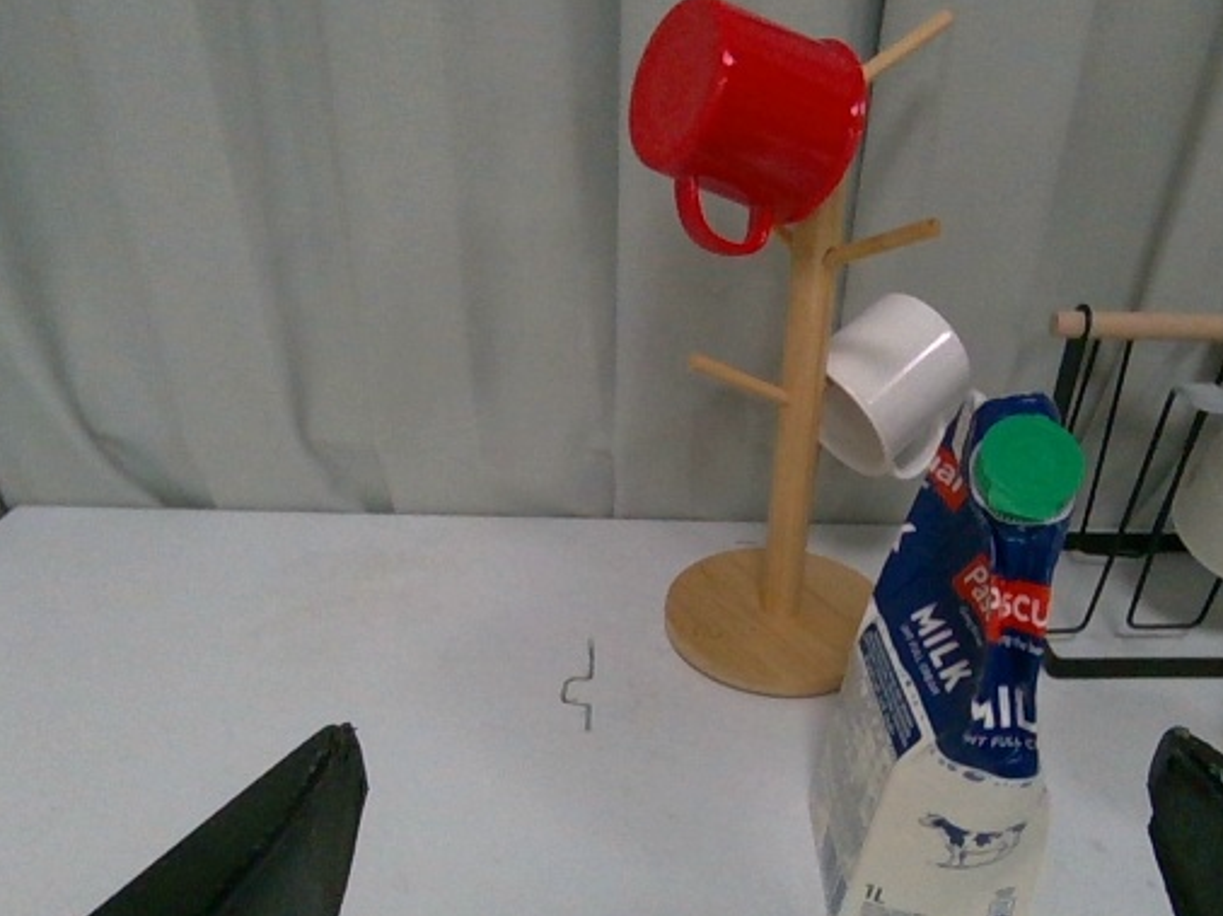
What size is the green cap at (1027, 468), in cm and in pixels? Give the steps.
Actual span ≈ 3.0 cm
Edge pixels: (979, 444), (1074, 492)
Apparent span = √((1074 - 979)² + (492 - 444)²) = 106 px
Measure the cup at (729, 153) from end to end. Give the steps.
Actual span ≈ 8.3 cm
Edge pixels: (697, 243), (777, 25)
Apparent span = √((777 - 697)² + (243 - 25)²) = 232 px
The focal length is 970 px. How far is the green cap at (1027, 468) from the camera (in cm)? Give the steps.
Distance = focal length · actual span / apparent span = 970 · 3.0 / 106 = 27.5 cm
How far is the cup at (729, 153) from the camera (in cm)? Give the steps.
Distance = focal length · actual span / apparent span = 970 · 8.3 / 232 = 34.7 cm
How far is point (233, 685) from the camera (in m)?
0.497
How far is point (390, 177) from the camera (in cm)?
48.7
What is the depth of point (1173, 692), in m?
0.504
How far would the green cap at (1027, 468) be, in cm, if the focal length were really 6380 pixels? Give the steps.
Distance = focal length · actual span / apparent span = 6380 · 3.0 / 106 = 180.6 cm
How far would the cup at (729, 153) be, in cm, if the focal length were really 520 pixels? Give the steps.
Distance = focal length · actual span / apparent span = 520 · 8.3 / 232 = 18.6 cm
